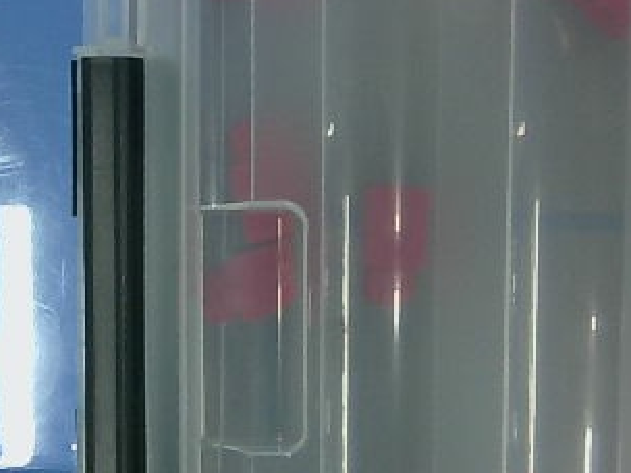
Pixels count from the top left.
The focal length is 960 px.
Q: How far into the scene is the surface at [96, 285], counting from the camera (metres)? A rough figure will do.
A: 0.30 metres
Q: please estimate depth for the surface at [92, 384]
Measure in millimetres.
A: 308 millimetres
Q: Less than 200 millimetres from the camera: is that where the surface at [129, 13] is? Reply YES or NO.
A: NO
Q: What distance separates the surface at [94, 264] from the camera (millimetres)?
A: 304 millimetres
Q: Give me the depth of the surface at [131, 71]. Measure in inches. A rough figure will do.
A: 12 inches
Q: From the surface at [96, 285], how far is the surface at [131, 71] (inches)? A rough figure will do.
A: 3 inches
